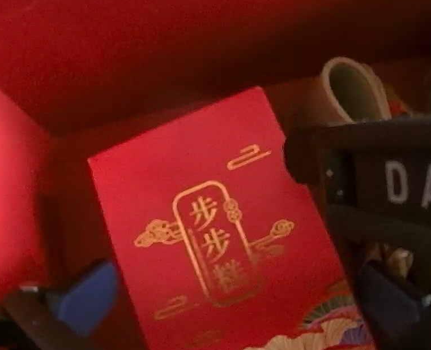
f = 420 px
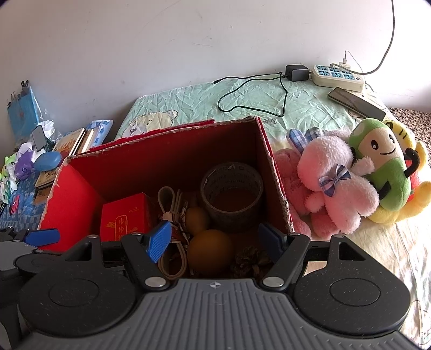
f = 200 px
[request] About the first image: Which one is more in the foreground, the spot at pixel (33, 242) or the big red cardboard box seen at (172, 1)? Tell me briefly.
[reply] The big red cardboard box seen at (172, 1) is closer.
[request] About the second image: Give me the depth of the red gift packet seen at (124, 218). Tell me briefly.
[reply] Looks like 26.4 cm.
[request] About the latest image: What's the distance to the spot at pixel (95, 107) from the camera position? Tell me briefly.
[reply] Looks like 61.7 cm.
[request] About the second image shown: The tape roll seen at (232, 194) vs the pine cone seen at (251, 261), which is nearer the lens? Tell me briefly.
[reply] The pine cone is nearer.
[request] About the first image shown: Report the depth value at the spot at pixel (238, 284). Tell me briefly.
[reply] Close to 15.2 cm.
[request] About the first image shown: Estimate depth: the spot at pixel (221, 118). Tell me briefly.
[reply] It's about 16.9 cm away.
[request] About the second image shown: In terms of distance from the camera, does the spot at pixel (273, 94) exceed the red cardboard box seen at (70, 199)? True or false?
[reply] True
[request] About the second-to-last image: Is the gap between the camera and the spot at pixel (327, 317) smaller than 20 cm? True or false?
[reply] True
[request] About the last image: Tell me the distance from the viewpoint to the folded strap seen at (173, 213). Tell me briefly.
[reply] Looks like 25.8 cm.
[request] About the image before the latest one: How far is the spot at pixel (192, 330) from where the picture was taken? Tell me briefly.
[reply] Its depth is about 15.0 cm.
